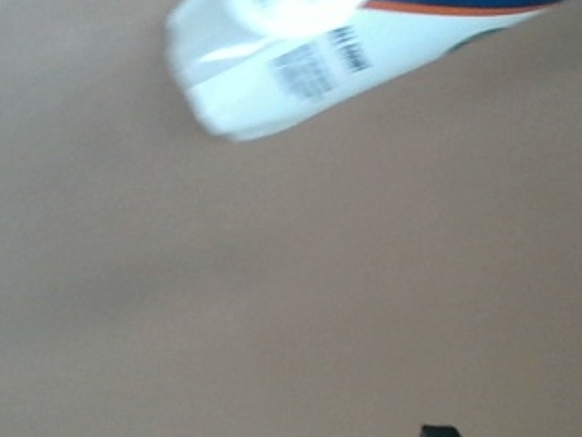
which is nearer, the spot at (54,313) or the spot at (333,79)

The spot at (333,79)

Quick one: depth of the spot at (103,250)? Roughly is fine.

0.43 meters

I want to know how far the spot at (34,118) is from the camera. Roughly is fine.

0.40 meters

Find the distance between the spot at (436,218) and the camera. Roughly is fine.

0.40 meters

Could you estimate how far the spot at (493,45) is from the camera? Roughly is fine.

0.36 meters

How far off is the spot at (406,225) from whoever took this picture? Roughly is fine.

0.40 meters

